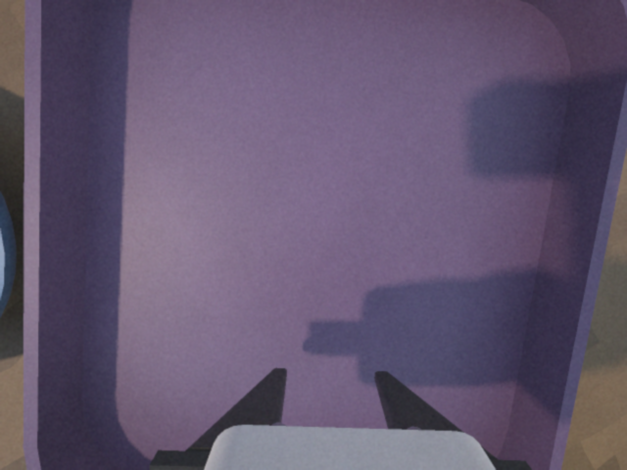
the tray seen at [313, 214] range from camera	15.9 cm.
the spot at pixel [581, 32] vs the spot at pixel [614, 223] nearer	The spot at pixel [581, 32].
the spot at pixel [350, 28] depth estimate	15.0 cm.
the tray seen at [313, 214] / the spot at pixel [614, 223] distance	14.8 cm.
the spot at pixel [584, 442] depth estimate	18.4 cm.
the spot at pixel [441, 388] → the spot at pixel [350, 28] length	17.3 cm.
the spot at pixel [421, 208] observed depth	16.1 cm.
